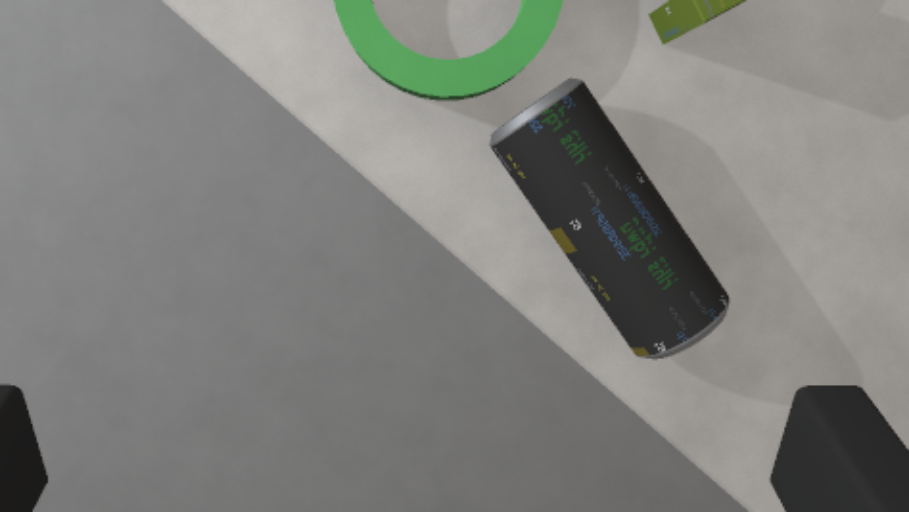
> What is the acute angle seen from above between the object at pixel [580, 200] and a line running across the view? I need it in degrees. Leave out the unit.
55
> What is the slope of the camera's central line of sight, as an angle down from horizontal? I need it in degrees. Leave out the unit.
84
